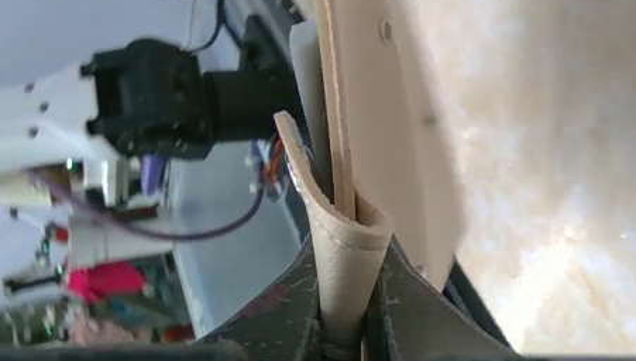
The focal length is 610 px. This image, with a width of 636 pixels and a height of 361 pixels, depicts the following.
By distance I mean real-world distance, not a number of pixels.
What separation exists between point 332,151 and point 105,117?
382 mm

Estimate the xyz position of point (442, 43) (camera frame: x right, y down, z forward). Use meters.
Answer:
(0.068, -0.075, 0.326)

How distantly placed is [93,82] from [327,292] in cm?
41.0

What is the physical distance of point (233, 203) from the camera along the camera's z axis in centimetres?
71.8

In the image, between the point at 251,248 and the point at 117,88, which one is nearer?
the point at 117,88

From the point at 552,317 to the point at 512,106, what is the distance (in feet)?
0.326

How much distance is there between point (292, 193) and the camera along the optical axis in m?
0.545

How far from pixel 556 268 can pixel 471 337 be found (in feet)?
0.691

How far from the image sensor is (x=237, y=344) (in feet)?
0.252

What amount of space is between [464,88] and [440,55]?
0.027 m

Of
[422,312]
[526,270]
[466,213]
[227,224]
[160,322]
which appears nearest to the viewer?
[422,312]

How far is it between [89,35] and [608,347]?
0.714 meters

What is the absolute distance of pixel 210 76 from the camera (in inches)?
19.87

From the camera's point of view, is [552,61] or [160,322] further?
[160,322]

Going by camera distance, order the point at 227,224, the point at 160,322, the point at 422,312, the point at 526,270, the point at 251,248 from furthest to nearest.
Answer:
1. the point at 160,322
2. the point at 227,224
3. the point at 251,248
4. the point at 526,270
5. the point at 422,312

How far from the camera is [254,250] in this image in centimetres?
65.9

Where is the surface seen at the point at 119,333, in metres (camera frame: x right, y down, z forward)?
(-1.043, 0.805, 3.388)

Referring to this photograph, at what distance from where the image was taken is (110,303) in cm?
338.5

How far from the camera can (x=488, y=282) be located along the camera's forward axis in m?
0.315

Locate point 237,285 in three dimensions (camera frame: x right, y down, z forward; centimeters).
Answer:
(-9.2, 12.2, 73.5)

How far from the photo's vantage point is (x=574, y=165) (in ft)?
0.823

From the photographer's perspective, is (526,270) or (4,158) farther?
(4,158)

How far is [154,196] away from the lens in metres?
1.110
